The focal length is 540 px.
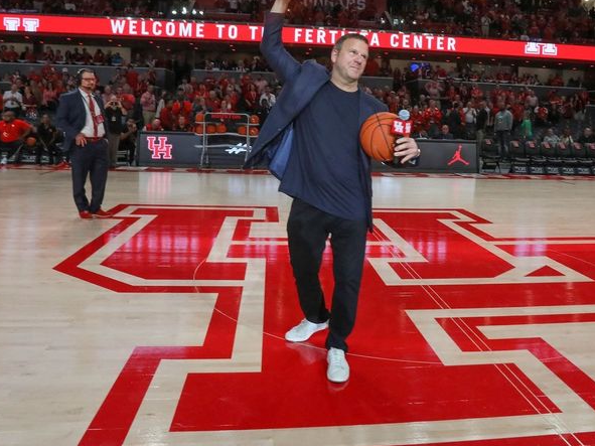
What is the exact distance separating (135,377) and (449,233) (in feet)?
15.1

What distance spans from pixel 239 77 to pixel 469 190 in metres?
13.1

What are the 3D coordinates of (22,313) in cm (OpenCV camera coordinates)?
(-184, 60, 394)

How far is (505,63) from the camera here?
26.4 metres

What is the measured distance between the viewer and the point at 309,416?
261 centimetres

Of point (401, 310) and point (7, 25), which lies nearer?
point (401, 310)

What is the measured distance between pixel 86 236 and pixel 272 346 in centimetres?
360

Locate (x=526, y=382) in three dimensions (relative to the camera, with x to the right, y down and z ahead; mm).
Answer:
(1243, 861, 2916)

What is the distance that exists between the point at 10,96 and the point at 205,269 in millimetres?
12629

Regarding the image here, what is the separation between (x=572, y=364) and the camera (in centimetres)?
310

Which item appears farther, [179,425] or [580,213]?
[580,213]

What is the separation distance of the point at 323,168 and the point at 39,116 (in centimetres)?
1556

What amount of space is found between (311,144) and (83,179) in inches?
190

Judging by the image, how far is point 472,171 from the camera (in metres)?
14.0

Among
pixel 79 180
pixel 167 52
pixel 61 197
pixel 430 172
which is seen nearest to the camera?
pixel 79 180

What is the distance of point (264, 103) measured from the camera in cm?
1704

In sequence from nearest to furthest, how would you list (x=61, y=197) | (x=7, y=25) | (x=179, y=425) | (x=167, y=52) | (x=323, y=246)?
(x=179, y=425) → (x=323, y=246) → (x=61, y=197) → (x=7, y=25) → (x=167, y=52)

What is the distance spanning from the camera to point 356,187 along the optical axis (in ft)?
9.47

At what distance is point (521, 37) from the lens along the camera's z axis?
23.3 metres

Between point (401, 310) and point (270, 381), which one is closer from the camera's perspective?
point (270, 381)

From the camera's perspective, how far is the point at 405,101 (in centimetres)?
1746

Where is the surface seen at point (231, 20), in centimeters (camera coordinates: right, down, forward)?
(-280, -863, 2296)

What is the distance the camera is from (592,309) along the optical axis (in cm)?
403
